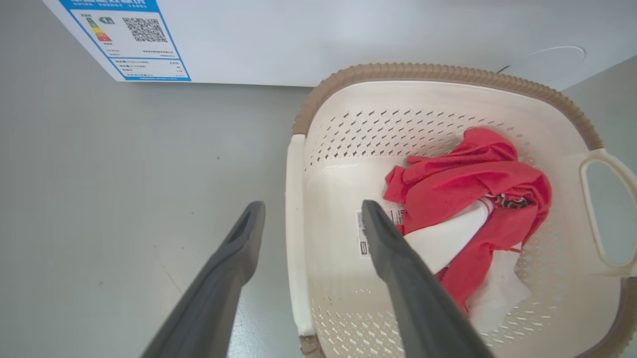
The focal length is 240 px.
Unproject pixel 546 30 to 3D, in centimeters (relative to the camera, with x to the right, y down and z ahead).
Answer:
(21.2, -13.2, 21.0)

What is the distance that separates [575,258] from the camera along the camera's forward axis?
225 millimetres

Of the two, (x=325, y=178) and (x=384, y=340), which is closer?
(x=384, y=340)

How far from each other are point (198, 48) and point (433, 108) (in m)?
0.238

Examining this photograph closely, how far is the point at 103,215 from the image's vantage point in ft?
0.869

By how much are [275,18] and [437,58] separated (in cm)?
17.0

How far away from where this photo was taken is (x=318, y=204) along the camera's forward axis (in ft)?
0.991

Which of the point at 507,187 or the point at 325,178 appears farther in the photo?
the point at 325,178

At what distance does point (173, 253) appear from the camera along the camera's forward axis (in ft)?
0.884

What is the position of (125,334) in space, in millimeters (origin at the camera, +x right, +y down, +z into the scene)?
(-201, 171, 243)

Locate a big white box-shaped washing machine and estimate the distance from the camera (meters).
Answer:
[348,35], 0.220 meters

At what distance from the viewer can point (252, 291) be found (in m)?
0.278

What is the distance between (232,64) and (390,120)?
7.02 inches

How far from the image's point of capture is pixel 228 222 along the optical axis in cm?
28.7

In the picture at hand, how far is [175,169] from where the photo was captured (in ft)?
0.946

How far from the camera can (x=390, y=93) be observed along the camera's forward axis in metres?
0.212

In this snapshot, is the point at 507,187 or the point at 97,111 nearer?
the point at 507,187

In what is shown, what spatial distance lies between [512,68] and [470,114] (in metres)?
0.094
